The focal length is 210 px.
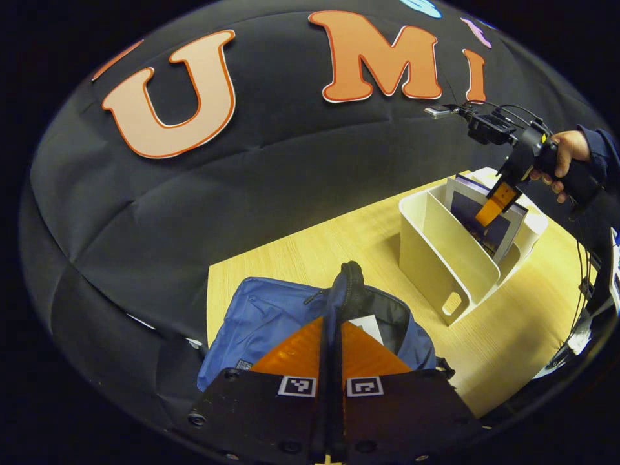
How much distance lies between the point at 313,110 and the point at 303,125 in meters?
0.045

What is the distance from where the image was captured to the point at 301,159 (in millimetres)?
459

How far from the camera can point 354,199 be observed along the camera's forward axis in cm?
60.9

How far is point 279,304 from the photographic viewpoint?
0.366 m

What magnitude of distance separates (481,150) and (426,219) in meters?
0.636

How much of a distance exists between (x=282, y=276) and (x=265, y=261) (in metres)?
0.087

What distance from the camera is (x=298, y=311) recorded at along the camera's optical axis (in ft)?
1.163

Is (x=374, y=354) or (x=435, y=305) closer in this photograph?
(x=374, y=354)

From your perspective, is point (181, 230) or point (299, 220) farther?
point (299, 220)

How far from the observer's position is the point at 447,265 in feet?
0.858

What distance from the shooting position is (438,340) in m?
0.293

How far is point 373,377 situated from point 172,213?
0.549m

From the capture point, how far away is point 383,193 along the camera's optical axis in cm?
62.3

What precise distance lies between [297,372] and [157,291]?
25.88 inches

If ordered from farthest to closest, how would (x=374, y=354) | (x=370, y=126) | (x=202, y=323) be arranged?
(x=202, y=323) > (x=370, y=126) > (x=374, y=354)

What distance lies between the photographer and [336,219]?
2.104 ft

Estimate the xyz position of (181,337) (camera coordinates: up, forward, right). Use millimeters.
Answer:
(-430, 558, -486)

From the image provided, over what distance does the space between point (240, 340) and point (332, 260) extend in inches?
12.61

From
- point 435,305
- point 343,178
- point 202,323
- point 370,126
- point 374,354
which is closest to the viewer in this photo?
point 374,354

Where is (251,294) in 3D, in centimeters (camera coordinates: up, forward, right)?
(-13.8, 37.8, -11.7)

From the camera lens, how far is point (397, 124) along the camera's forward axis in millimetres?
438

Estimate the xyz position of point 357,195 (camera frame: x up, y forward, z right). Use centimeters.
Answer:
(12.7, 59.7, 14.1)

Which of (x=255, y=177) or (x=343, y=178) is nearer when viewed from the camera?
(x=255, y=177)
